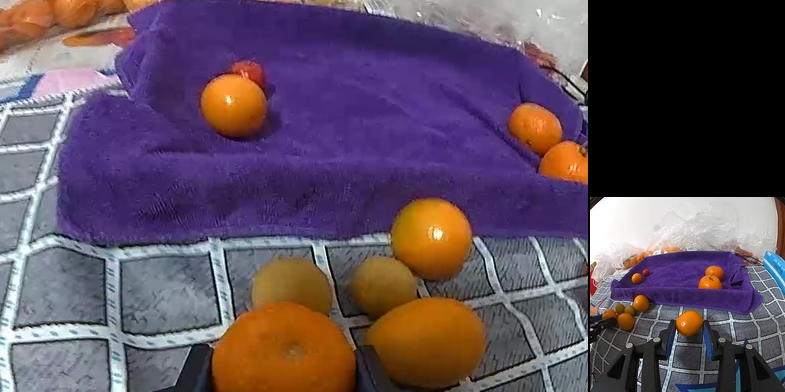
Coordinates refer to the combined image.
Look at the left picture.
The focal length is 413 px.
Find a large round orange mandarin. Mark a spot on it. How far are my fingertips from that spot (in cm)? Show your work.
Where the fingertips would meet: pixel (281, 359), depth ≈ 13.1 cm
Large round orange mandarin: pixel (284, 371), depth ≈ 9.8 cm
Forward = object depth - fingertip depth = 9.8 - 13.1 = -3.3 cm
Right of the fingertips ≈ 0.1 cm
Down from the fingertips ≈ -0.6 cm
Total distance = √(forward² + right² + down²) = √((-3.3)² + 0.1² + (-0.6)²) = 3.4 cm
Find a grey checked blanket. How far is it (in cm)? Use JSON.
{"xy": [21, 255], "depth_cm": 14.1}
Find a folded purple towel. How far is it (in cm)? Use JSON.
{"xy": [356, 134], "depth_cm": 22.5}
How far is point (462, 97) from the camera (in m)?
0.285
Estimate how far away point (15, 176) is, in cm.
17.1
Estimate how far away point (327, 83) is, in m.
0.260
